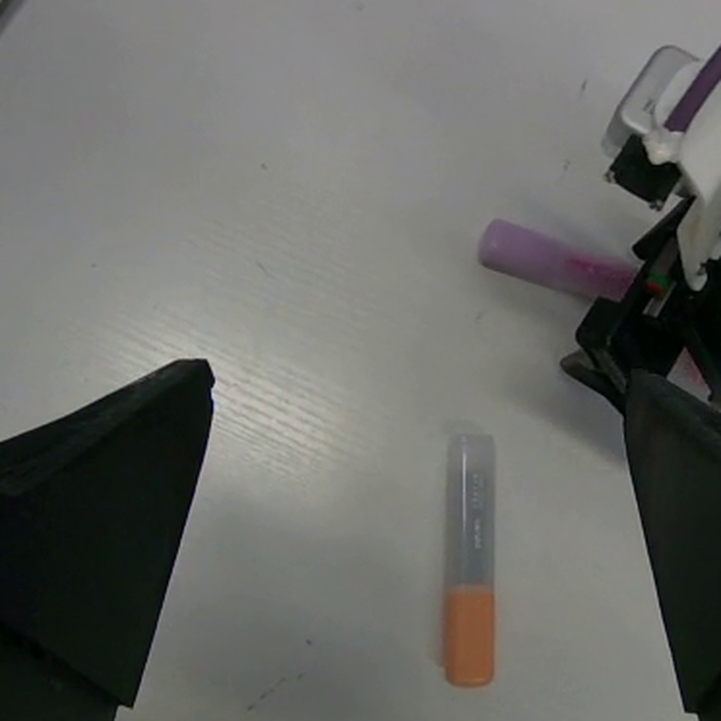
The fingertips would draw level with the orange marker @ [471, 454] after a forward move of 10cm.
